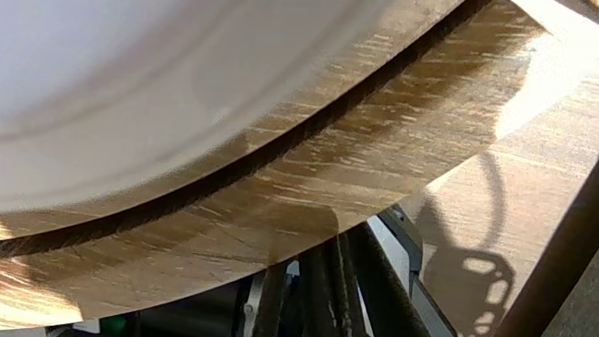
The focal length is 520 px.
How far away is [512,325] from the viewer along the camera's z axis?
875mm

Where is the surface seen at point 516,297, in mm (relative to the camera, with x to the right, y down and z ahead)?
(351, 212, 857)

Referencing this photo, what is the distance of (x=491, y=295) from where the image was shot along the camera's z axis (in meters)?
0.865

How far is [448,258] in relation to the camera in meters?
0.858

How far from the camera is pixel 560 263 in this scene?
822 millimetres

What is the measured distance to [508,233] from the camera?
82.2 cm

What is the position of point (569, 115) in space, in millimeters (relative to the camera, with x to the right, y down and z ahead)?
(363, -69, 742)

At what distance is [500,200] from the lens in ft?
2.649

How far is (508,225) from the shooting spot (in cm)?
81.8

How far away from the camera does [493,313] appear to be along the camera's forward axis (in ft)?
2.879

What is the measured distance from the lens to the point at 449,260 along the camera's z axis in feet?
2.816
